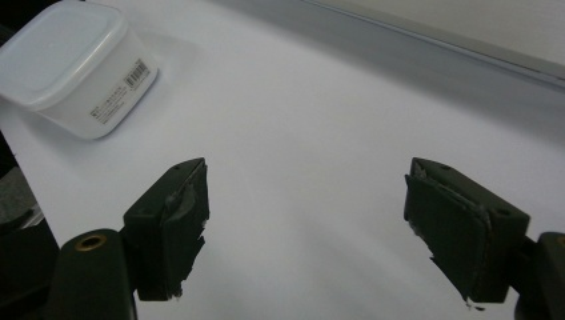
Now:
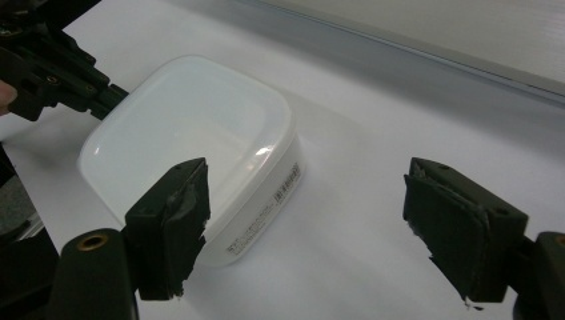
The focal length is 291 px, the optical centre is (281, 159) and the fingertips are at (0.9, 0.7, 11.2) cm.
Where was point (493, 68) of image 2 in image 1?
[516, 59]
